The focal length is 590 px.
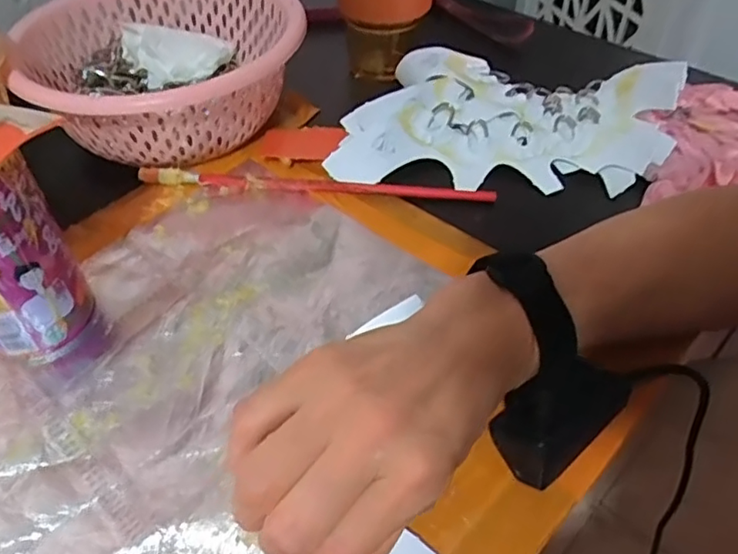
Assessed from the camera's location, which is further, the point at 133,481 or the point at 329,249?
the point at 329,249

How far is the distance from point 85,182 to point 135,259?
4.08 inches

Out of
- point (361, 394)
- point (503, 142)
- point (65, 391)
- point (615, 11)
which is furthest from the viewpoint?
point (615, 11)

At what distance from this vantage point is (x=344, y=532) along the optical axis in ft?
0.674

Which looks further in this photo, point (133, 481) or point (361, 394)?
point (133, 481)

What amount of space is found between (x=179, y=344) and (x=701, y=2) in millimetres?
726

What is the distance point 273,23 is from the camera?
1.661ft

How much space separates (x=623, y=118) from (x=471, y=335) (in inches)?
11.28

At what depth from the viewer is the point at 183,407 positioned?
0.315 metres

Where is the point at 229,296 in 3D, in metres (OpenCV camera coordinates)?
(-0.086, 0.012, 0.362)

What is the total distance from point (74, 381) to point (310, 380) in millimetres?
168

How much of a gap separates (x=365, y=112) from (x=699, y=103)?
261mm

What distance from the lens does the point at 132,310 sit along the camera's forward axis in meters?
0.360

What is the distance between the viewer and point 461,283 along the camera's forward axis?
28.2 centimetres

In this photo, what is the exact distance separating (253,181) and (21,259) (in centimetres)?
18.0

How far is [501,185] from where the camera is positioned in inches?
17.51

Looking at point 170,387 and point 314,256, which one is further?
point 314,256

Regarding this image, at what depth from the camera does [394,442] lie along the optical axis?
21.2cm

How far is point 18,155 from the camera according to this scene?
0.282 meters

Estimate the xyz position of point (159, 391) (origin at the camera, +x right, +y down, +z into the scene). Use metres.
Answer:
(-0.115, 0.063, 0.321)

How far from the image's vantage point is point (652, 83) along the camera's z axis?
448mm

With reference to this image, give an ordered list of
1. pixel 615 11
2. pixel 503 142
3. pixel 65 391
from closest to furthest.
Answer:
pixel 65 391 < pixel 503 142 < pixel 615 11

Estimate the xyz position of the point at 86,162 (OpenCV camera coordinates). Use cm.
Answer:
(-22.3, -9.0, 45.6)
